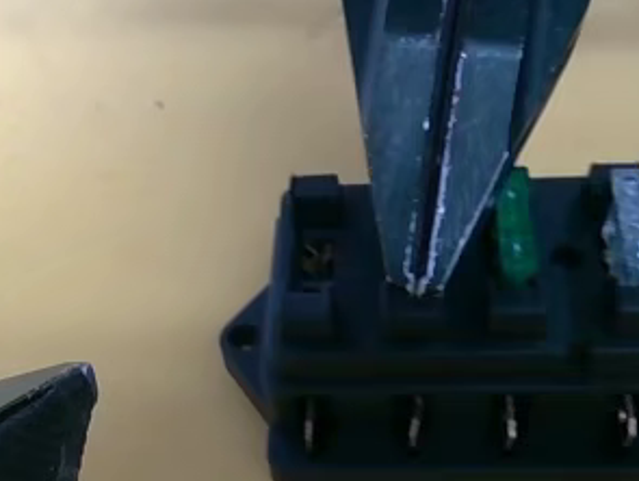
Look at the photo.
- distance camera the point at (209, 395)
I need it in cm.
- 15.3 centimetres
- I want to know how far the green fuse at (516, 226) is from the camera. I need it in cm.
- 12.3 centimetres
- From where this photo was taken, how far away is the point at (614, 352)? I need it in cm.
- 12.1 centimetres
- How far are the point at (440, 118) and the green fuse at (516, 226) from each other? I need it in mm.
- 22 millimetres
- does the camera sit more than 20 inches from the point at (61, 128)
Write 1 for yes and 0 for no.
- 0
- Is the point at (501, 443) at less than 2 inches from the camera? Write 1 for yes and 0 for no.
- 0
